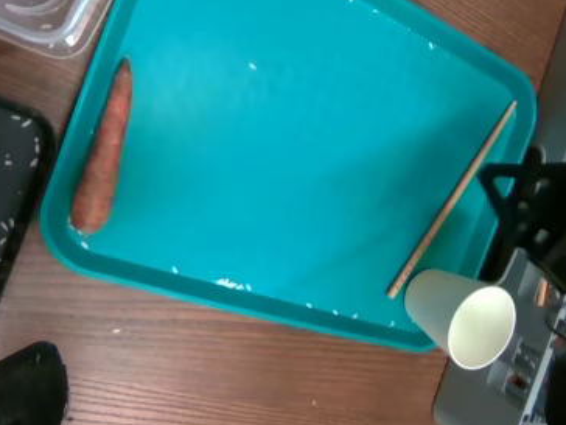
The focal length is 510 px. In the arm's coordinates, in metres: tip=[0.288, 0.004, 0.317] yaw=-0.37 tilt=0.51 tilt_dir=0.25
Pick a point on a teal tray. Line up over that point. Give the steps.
Teal tray: pixel (322, 101)
Spot straight below the gripper: (131, 167)
Error right in the picture: about 0.160 m
Error up in the picture: about 0.051 m
Picture right, in the arm's axes = (cos(yaw), sin(yaw)) = (cos(-0.37), sin(-0.37)) = (0.932, -0.362)
Picture up, in the arm's axes = (-sin(yaw), cos(yaw)) = (0.362, 0.932)
Move = error right * picture right + error up * picture up = 0.160 * (0.932, -0.362) + 0.051 * (0.362, 0.932) = (0.168, -0.010) m
New position = tip + move = (0.288, 0.004) + (0.168, -0.010) = (0.456, -0.006) m
Distance to move = sqrt(0.168^2 + (-0.010)^2) = 0.168 m
Lined up before the move (within 0.02 m)? 0.168 >= 0.02, so no
